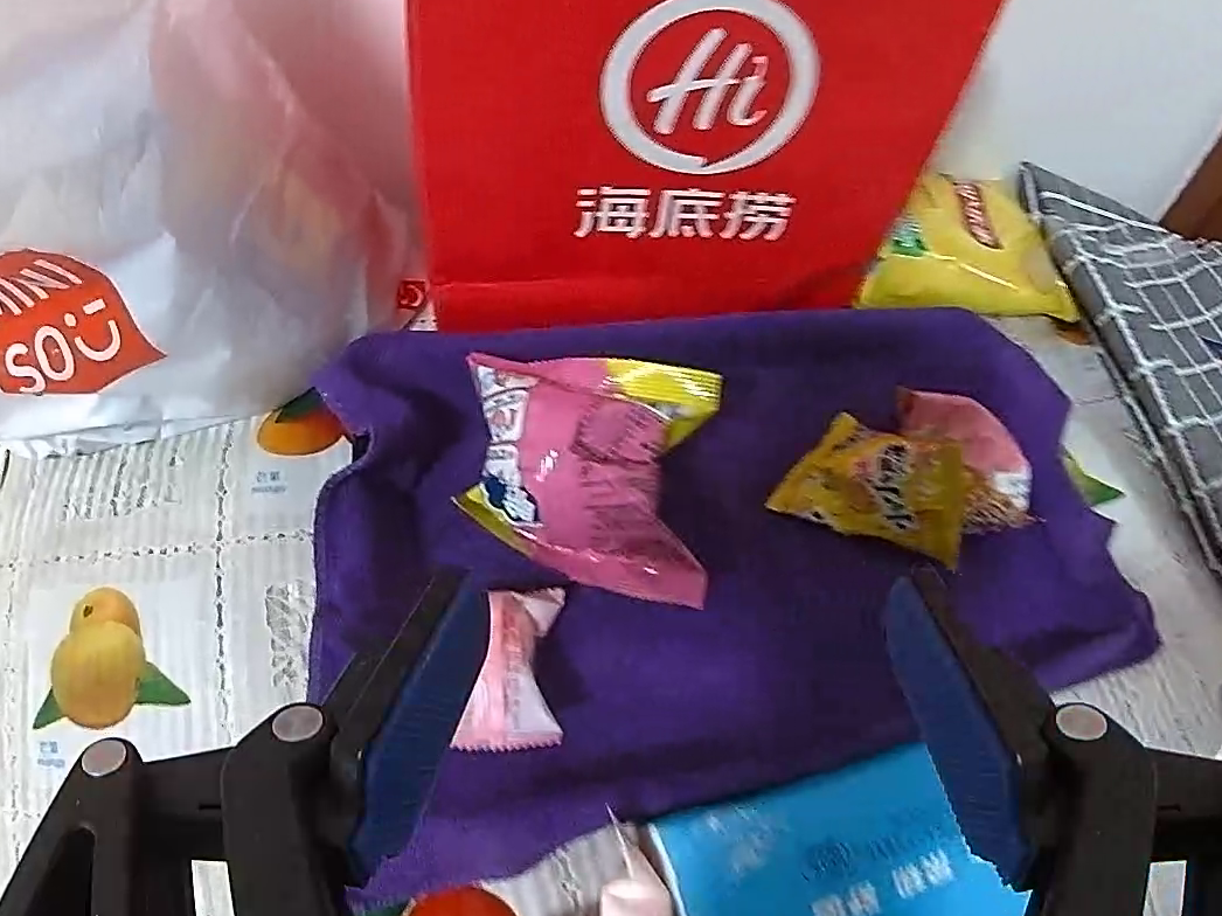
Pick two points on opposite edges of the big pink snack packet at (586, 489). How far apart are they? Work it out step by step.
True span ≈ 8.8 cm
Edge pixels: (579, 583), (596, 358)
Span in the image = √((596 - 579)² + (583 - 358)²) = 226 px
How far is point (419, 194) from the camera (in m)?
0.27
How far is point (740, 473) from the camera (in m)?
0.33
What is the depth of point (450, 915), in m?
0.20
